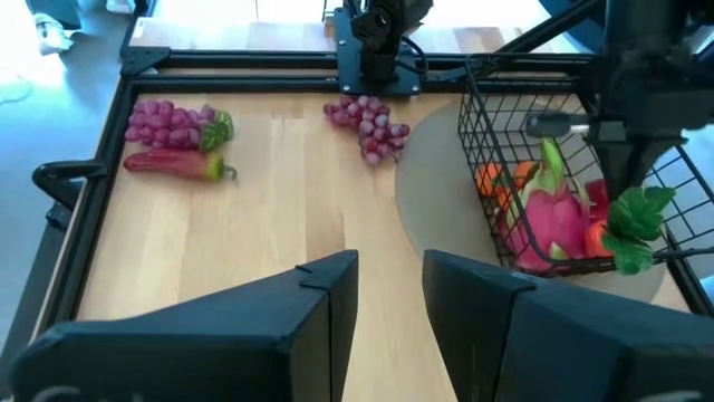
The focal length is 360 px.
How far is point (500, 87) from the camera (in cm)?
61.6
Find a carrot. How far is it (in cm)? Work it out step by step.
Pixel: (596, 250)
Edges: (593, 223), (599, 256)
Apparent span = sqrt((599 - 593)^2 + (256 - 223)^2) = 34 px
Physical span: about 3.3 cm
Depth = focal length * physical span / apparent span = 360 * 3.3 / 34 = 34.9 cm
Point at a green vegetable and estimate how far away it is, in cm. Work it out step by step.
Pixel: (636, 219)
Edges: (619, 271), (646, 187)
Apparent span = sqrt((646 - 619)^2 + (271 - 187)^2) = 88 px
Physical span: about 7.6 cm
Depth = focal length * physical span / apparent span = 360 * 7.6 / 88 = 31.1 cm
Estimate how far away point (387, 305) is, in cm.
41.7
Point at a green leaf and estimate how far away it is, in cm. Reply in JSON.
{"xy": [630, 250], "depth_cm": 30.9}
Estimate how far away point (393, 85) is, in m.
0.577
